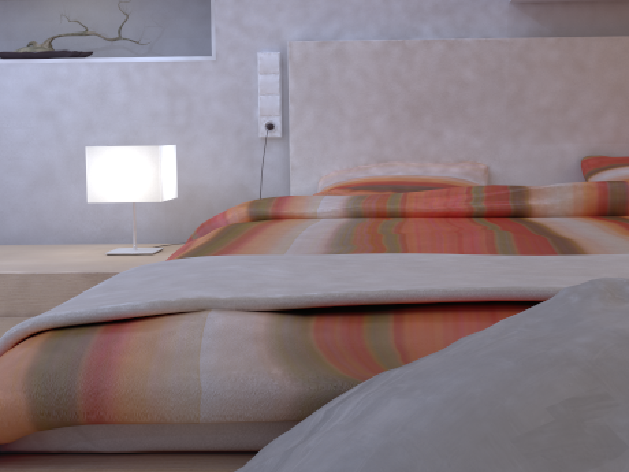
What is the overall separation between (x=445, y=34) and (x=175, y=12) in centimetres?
102

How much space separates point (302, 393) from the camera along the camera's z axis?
1199 millimetres

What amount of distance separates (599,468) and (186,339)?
483mm

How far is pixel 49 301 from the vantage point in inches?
129

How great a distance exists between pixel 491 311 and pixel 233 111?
9.46 feet

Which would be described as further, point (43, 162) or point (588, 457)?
point (43, 162)

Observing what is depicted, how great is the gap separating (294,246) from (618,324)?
1.13m

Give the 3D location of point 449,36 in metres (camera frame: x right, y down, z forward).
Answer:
(0.45, -0.67, 4.06)

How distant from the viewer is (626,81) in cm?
393

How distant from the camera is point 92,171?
3644mm

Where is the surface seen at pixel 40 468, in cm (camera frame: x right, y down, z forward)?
(-28, 23, 123)

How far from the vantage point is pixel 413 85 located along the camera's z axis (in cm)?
398

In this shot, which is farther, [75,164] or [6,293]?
[75,164]

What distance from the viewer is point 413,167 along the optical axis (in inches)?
156

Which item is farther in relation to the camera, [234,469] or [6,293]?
[6,293]

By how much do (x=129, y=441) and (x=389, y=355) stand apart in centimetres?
29

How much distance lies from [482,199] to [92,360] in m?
1.88

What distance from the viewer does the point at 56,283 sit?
327 cm

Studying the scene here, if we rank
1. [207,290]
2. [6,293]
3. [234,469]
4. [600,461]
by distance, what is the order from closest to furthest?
1. [600,461]
2. [234,469]
3. [207,290]
4. [6,293]

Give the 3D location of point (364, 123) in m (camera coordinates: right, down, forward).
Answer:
(0.17, -0.37, 4.01)

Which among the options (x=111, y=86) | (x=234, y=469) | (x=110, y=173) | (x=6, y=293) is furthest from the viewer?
(x=111, y=86)

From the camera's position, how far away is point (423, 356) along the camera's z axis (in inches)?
48.0

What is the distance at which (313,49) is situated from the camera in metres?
4.00
